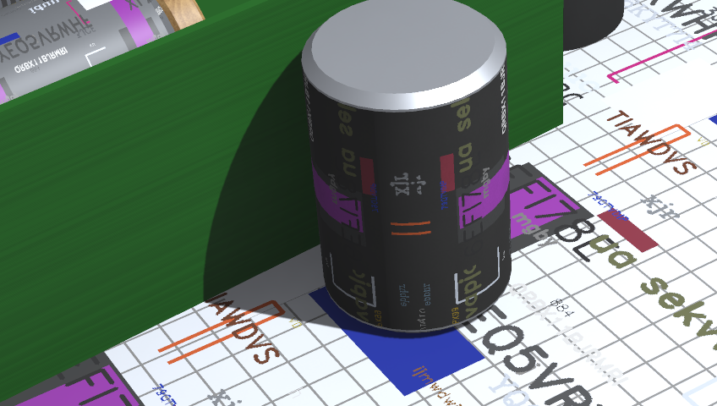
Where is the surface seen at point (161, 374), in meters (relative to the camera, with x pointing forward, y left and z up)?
(0.678, 0.074, -0.065)

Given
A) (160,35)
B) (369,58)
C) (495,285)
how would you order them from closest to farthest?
(369,58)
(495,285)
(160,35)

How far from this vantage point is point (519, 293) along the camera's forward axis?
70.1 cm

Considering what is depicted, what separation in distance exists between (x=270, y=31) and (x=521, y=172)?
0.494 feet

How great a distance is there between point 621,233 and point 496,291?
0.225ft

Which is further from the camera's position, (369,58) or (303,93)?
(303,93)

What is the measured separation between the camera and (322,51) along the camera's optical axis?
0.645 meters

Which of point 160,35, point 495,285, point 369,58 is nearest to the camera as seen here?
point 369,58

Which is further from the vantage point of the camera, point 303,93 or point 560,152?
point 560,152

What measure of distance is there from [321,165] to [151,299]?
9.1cm

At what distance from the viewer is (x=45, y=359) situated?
2.216 feet

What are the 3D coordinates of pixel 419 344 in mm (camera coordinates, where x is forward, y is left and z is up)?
(682, -23, -54)

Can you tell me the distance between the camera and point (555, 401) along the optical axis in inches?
25.68

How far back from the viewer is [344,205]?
657 millimetres

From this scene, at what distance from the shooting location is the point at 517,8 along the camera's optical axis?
737mm

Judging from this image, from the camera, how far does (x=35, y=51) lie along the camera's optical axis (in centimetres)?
71.8

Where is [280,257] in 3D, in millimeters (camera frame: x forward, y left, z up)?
(724, 31, -22)

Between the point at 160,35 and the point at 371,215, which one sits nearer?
the point at 371,215

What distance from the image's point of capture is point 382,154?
24.90 inches

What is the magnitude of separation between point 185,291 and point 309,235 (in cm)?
5.8

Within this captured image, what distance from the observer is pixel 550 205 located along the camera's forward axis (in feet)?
2.442

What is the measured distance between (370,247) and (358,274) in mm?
17

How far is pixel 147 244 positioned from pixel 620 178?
8.11 inches
